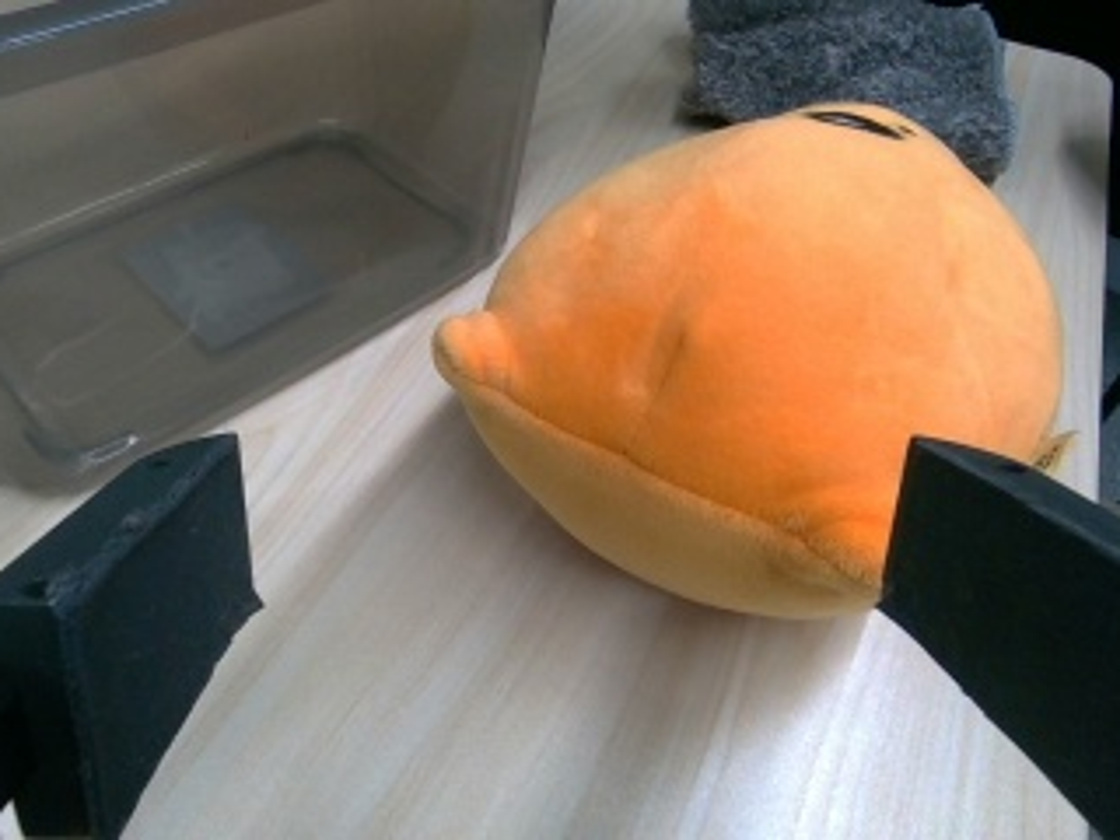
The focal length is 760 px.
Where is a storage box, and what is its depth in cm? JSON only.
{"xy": [110, 201], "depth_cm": 16.6}
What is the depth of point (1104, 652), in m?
0.063
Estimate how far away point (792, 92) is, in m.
0.350
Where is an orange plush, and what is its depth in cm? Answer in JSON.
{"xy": [771, 309], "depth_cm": 14.3}
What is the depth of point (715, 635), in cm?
20.0
